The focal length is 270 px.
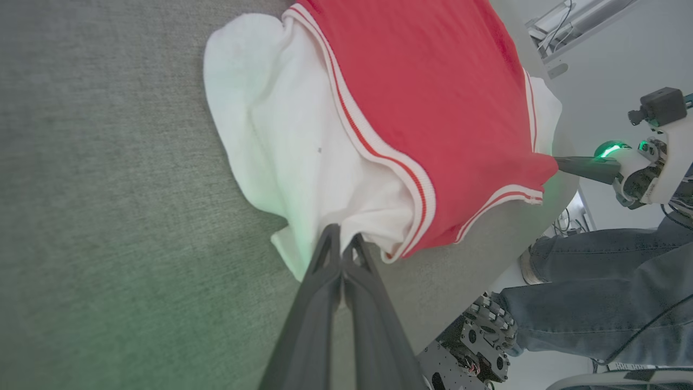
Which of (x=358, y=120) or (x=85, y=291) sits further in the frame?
(x=358, y=120)

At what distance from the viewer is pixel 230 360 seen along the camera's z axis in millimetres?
106

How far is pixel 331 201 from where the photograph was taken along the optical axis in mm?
121

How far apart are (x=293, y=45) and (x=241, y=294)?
0.125m

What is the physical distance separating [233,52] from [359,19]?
0.094 m

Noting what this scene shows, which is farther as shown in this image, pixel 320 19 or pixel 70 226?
pixel 320 19

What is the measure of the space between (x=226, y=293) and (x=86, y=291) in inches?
1.80

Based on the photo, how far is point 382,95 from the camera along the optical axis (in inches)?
6.91

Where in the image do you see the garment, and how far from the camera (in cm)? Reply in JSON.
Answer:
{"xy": [433, 81], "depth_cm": 21.6}

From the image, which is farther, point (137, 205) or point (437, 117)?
point (437, 117)

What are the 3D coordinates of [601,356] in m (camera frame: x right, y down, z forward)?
(0.475, 0.313, 0.461)

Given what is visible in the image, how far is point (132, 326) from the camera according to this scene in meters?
0.092

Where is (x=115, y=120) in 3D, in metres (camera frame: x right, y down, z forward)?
(-0.088, -0.026, 0.099)

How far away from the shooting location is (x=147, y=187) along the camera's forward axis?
10.0 centimetres

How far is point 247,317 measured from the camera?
4.39 inches

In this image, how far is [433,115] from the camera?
204 millimetres

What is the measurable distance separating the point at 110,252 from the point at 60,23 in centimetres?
9.1

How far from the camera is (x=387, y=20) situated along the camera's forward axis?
0.192m
